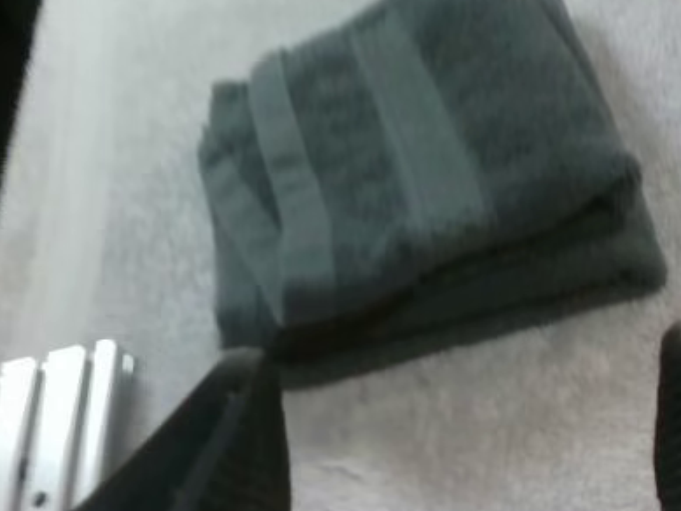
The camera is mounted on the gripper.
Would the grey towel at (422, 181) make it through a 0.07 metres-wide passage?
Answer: nope
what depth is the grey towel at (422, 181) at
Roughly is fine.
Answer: 39 centimetres
